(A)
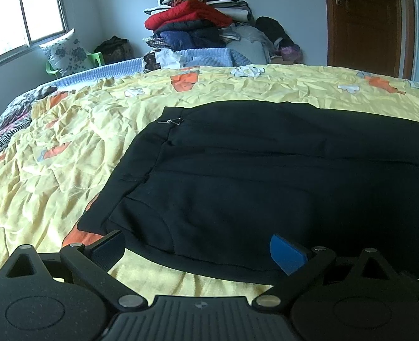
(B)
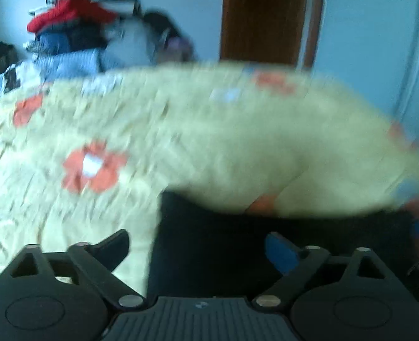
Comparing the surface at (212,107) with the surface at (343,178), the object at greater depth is the surface at (212,107).
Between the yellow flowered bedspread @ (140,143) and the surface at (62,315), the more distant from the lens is the yellow flowered bedspread @ (140,143).
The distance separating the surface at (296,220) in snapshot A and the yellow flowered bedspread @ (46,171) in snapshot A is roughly 0.418 meters.
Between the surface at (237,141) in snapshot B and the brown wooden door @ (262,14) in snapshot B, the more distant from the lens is the brown wooden door @ (262,14) in snapshot B.
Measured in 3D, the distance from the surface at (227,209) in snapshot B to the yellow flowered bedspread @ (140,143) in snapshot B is 0.151 meters.
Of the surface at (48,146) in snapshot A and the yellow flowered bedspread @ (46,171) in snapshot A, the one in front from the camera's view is the yellow flowered bedspread @ (46,171) in snapshot A.
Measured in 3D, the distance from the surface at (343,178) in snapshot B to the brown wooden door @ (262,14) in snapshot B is 2.381 meters.
